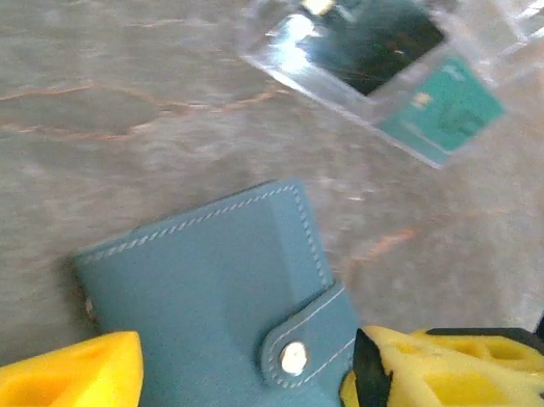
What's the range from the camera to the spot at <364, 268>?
It's roughly 216 mm from the lens.

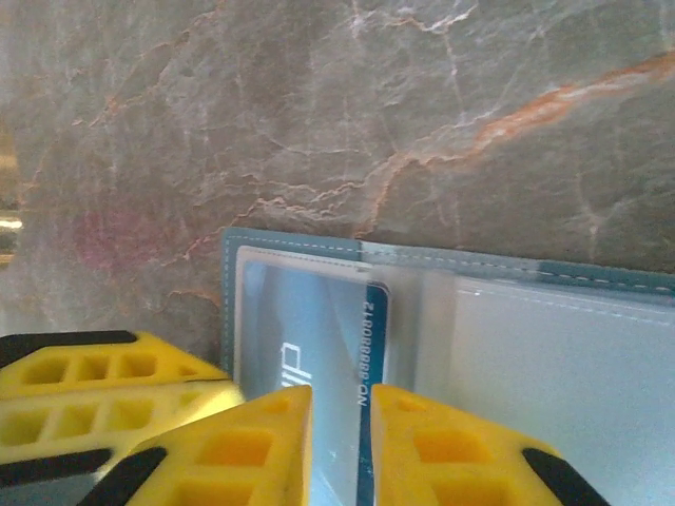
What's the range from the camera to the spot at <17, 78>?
It's roughly 290 mm from the lens.

